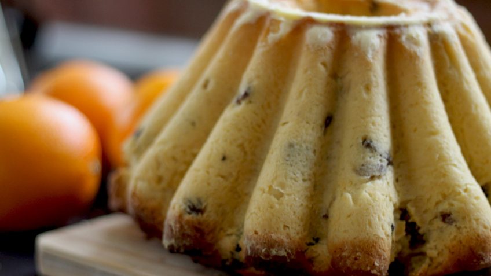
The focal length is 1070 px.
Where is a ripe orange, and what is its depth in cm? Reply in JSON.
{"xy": [88, 91], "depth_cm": 77.5}
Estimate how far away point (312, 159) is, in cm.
53.1
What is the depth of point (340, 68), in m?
0.547
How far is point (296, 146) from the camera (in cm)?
53.0
